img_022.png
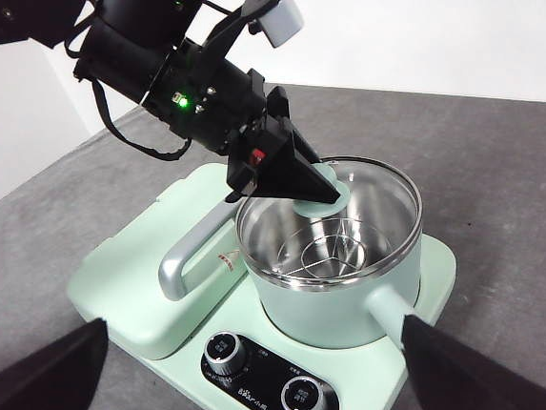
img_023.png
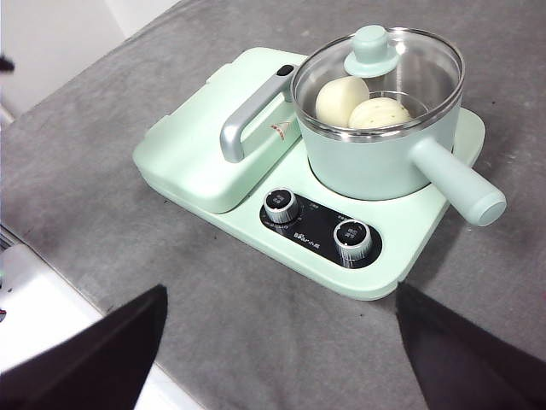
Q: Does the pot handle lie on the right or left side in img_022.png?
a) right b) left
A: a
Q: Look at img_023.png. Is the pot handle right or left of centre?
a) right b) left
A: a
